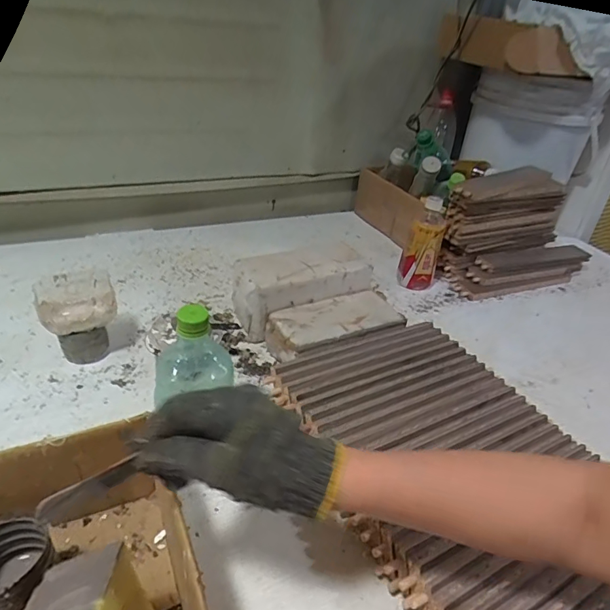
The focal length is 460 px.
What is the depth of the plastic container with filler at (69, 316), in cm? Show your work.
Opposite edges: (74, 270), (74, 363)
Real size ≈ 13.4 cm
Size in pixels = 363 − 270 = 93 px
Distance from the camera = focal length × real size / size in pixels = 460 × 13.4 / 93 = 66.3 cm
